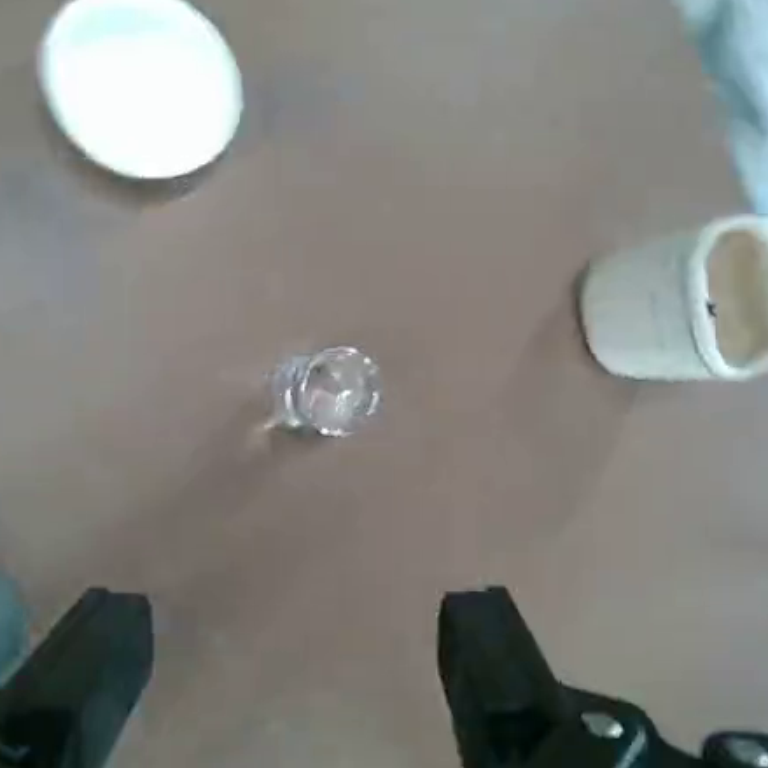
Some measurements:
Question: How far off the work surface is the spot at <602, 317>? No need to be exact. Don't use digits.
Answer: three centimetres

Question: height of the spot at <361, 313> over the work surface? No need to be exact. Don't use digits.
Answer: zero centimetres

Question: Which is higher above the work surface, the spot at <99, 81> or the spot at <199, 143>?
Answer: the spot at <199, 143>

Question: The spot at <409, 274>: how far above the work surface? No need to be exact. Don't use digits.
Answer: zero centimetres

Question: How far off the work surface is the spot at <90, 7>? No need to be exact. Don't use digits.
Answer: four centimetres

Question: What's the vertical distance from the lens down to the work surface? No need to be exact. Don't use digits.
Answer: forty-eight centimetres

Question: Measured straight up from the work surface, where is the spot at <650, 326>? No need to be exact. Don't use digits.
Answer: nine centimetres

